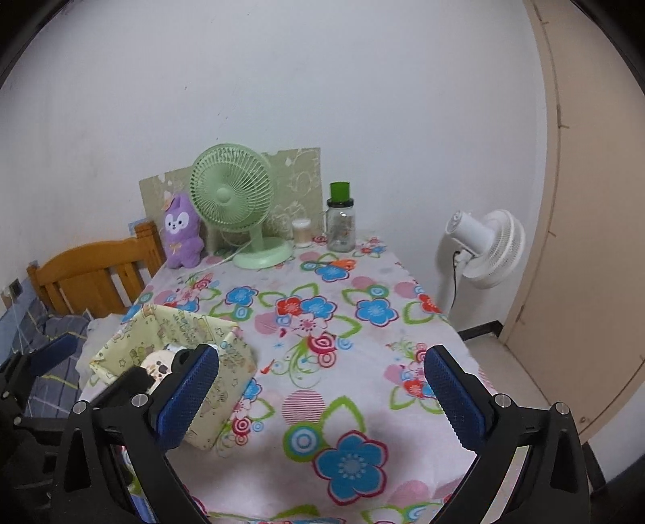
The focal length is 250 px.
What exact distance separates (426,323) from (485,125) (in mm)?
802

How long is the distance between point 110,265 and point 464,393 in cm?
103.9

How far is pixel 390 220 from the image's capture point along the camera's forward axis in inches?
31.71

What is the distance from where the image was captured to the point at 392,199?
30.37 inches

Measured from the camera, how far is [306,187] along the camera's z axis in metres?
0.721

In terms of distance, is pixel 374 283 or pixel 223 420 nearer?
pixel 223 420

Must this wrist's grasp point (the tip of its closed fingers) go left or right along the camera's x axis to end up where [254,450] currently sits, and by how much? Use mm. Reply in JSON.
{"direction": "left", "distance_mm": 81}

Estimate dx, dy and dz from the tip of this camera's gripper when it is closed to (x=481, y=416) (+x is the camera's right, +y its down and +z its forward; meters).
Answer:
(0.050, 0.008, -0.073)

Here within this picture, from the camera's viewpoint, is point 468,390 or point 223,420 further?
point 223,420

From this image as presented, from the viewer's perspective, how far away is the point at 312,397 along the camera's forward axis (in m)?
0.307

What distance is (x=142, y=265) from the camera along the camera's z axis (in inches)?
29.11

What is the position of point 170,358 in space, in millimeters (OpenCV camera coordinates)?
(-231, 127, 315)

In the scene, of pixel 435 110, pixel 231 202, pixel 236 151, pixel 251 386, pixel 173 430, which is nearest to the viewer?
pixel 173 430

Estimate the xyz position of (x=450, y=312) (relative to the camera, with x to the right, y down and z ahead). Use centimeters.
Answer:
(62.5, 17.5, 107.6)

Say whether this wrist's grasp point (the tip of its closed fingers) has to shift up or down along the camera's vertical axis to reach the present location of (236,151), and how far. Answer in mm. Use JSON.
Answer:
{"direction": "up", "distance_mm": 298}

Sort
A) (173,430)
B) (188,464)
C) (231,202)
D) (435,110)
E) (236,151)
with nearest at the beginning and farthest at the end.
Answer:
(173,430) → (188,464) → (236,151) → (231,202) → (435,110)

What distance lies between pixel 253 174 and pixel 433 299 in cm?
89.8

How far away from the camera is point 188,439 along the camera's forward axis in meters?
0.213

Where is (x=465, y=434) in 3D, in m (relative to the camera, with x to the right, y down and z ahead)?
(0.050, 0.055, 0.062)

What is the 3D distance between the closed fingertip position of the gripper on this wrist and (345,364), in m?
0.249

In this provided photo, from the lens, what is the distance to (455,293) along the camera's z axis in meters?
0.799

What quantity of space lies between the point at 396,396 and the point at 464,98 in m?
0.922

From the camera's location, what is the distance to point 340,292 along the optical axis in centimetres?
51.9

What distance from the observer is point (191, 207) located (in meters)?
0.641

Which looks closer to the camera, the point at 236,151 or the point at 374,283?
the point at 236,151

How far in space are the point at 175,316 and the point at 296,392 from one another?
214mm

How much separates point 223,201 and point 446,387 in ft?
1.748
